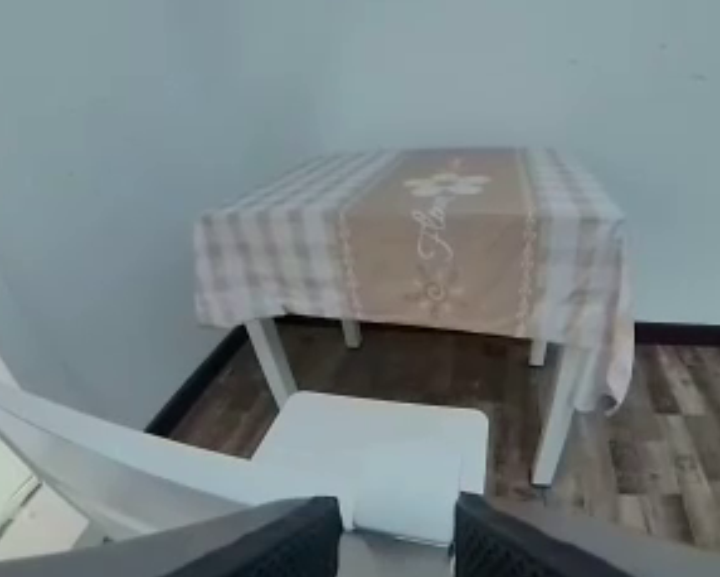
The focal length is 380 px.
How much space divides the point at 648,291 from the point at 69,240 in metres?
1.81

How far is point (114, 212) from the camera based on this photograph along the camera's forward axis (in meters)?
1.03

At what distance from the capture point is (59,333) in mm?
871

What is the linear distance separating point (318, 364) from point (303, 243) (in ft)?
2.78

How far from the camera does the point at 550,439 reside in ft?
2.52

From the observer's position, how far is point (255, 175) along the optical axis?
1.41 m

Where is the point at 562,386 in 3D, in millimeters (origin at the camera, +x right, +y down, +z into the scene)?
(409, 199, 689)

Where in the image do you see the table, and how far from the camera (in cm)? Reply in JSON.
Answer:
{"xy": [419, 238], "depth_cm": 61.4}

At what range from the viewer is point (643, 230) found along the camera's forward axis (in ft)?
3.44

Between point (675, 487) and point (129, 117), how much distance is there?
189.2 cm

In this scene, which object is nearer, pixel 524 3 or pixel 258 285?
pixel 258 285

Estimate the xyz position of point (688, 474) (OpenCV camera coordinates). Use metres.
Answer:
(0.893, 0.512, 0.750)

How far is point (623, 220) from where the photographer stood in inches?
18.93

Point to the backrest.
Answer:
[79, 442]

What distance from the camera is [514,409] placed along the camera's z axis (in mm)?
1101

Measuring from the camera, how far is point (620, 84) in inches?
34.92

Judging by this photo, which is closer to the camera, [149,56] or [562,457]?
[562,457]

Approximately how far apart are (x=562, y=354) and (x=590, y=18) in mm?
951

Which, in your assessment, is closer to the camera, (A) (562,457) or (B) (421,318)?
(B) (421,318)
